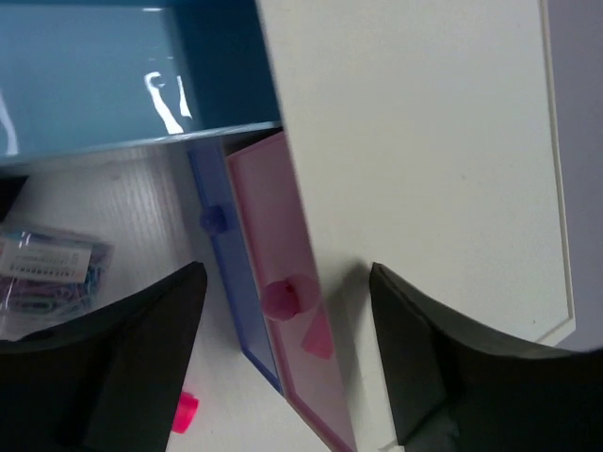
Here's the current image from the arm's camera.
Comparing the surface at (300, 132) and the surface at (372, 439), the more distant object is the surface at (372, 439).
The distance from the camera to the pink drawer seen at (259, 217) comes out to nineteen centimetres.
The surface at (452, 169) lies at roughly seventeen centimetres from the camera.
